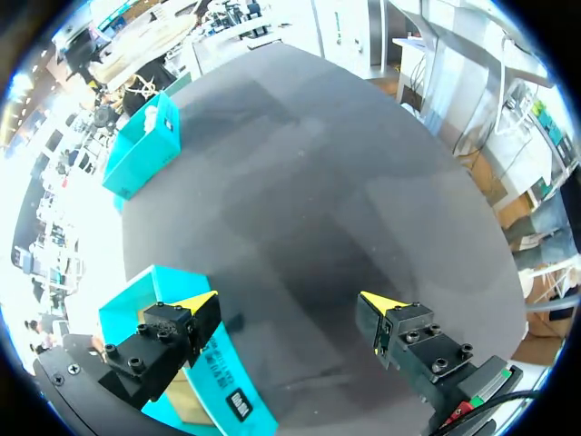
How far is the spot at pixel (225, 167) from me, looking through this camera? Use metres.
0.446 m.
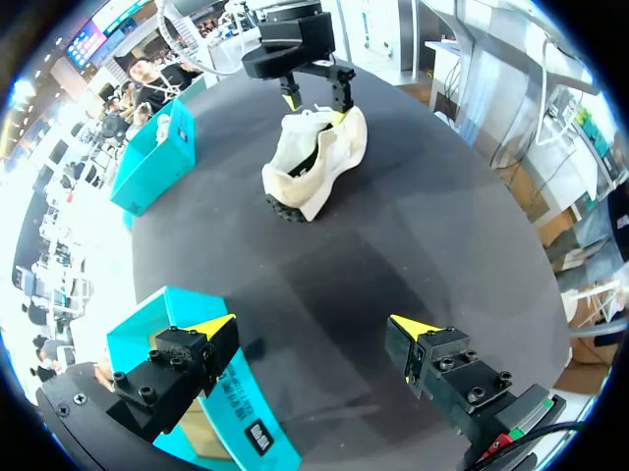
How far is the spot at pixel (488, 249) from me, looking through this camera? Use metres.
0.280 m.
